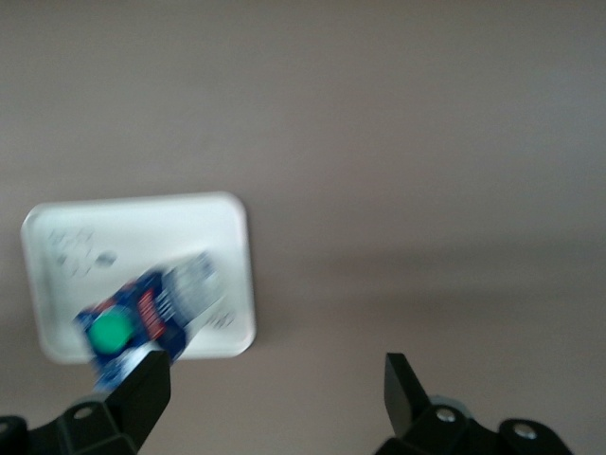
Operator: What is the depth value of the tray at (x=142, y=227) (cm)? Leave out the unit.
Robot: 50.8
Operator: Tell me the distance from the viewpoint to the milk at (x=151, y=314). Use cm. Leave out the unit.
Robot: 33.9
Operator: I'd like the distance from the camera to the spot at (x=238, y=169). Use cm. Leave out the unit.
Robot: 48.8
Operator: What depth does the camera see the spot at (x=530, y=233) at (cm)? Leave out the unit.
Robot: 47.1
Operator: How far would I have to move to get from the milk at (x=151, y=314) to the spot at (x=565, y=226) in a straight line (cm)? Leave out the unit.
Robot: 50.1
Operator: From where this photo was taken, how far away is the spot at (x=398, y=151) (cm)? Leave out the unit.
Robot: 47.1
